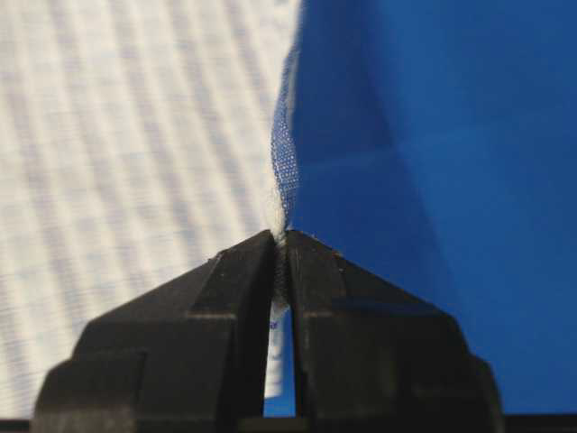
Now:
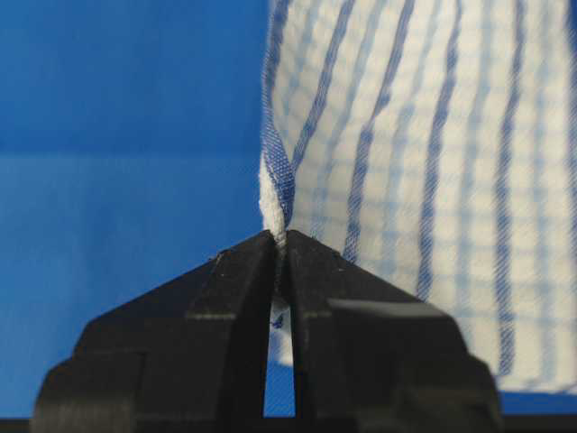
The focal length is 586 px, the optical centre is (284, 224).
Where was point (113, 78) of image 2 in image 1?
out of view
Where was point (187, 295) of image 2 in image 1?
on the gripper
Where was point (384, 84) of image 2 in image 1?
out of view
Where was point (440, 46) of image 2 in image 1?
out of view
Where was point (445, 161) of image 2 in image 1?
out of view
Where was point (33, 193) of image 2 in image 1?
out of view
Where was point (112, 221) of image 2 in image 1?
out of view
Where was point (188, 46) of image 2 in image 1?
out of view
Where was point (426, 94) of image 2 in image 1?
out of view
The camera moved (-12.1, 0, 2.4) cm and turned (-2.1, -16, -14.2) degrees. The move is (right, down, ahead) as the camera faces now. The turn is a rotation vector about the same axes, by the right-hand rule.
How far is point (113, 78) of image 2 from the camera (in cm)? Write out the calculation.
Match in image 1: out of view, so can't triangulate
Estimated depth ≈ 26.1 cm
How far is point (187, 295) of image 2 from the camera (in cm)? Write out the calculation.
Match in image 1: it moves with the camera, so can't triangulate
Estimated depth ≈ 9.7 cm
